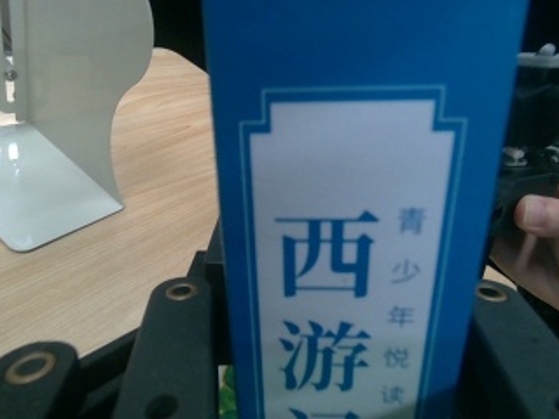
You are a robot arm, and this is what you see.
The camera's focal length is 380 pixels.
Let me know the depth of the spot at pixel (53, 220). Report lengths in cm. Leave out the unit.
27.2
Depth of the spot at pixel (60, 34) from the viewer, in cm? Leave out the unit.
27.1
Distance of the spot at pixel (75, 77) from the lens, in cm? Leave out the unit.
28.0
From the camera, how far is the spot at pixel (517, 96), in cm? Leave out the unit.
20.4
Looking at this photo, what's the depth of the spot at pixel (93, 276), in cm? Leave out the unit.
25.4
